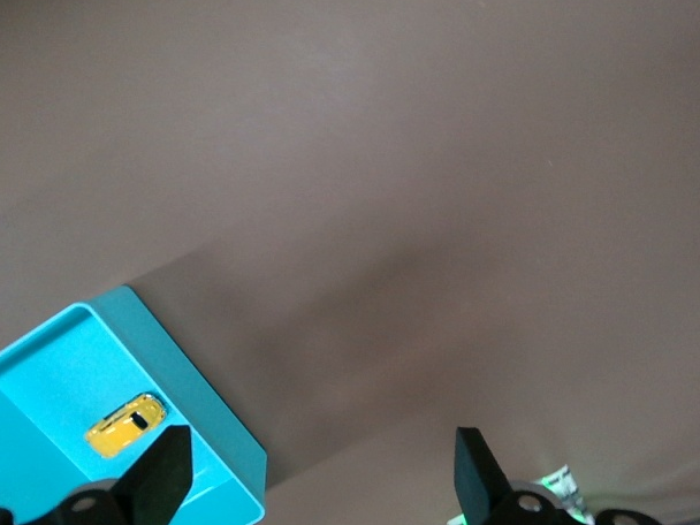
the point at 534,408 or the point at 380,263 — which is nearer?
the point at 380,263

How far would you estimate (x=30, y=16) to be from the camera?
46.9 cm

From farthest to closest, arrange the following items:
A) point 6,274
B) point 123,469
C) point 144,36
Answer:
point 123,469
point 6,274
point 144,36

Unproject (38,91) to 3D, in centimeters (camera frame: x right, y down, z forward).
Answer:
(-34.0, -18.6, 48.7)

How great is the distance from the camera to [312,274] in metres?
0.553

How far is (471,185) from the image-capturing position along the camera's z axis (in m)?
0.534

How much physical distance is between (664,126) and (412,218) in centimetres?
32.0

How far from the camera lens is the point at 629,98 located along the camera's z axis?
20.35 inches

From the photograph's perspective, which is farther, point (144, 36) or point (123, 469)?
point (123, 469)

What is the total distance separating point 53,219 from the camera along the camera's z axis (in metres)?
0.522

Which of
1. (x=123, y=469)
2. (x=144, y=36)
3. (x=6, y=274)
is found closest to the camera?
(x=144, y=36)

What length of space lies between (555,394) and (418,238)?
29.9 centimetres

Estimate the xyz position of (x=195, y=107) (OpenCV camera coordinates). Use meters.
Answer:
(-0.173, -0.173, 0.498)

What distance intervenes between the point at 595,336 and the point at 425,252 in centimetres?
26.5

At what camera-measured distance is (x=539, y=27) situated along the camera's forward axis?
0.493m

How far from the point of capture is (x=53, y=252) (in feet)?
1.744

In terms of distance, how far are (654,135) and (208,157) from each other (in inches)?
20.80

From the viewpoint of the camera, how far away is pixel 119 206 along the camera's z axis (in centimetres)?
52.2

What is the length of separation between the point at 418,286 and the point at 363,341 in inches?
3.99

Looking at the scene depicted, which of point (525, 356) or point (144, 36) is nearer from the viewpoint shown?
point (144, 36)

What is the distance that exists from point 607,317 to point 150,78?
2.073 ft

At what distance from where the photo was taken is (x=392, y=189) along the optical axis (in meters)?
0.531

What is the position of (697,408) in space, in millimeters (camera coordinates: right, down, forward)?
(498, 209, 629)
